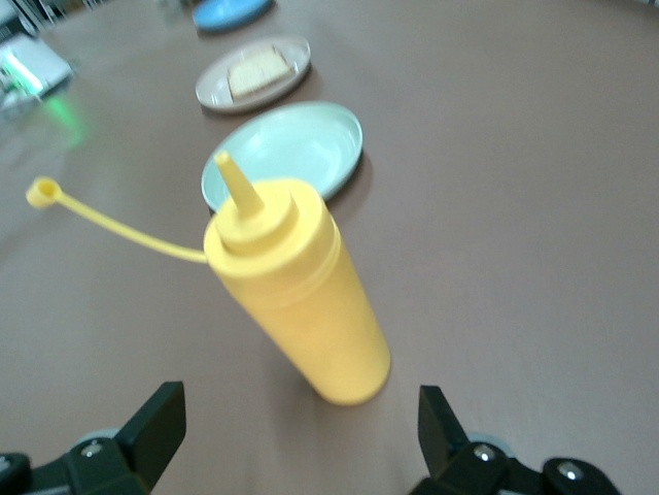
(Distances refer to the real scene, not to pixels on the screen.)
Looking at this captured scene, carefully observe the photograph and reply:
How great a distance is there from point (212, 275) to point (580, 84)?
448 mm

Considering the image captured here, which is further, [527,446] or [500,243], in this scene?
[500,243]

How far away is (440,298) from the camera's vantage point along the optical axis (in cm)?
31.9

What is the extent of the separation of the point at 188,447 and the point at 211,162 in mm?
335

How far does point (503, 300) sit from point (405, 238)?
10.3 centimetres

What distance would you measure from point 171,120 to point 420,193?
1.566 ft

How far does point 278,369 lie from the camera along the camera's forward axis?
1.053 ft

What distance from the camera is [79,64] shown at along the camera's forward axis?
103.3 centimetres

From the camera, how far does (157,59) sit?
2.911 ft

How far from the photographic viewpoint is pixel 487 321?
0.972ft

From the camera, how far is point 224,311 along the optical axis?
1.227 feet

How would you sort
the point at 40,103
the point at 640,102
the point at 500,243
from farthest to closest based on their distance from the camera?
1. the point at 40,103
2. the point at 640,102
3. the point at 500,243

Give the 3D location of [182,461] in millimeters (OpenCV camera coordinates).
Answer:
(-112, 158, 295)

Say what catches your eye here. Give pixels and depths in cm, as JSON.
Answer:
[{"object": "bottle", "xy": [299, 299], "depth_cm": 18.3}]

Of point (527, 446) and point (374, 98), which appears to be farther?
point (374, 98)

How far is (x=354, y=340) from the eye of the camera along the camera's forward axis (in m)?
0.230

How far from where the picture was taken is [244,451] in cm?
28.7

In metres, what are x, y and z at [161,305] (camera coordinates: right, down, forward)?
(-0.173, 0.057, 0.403)
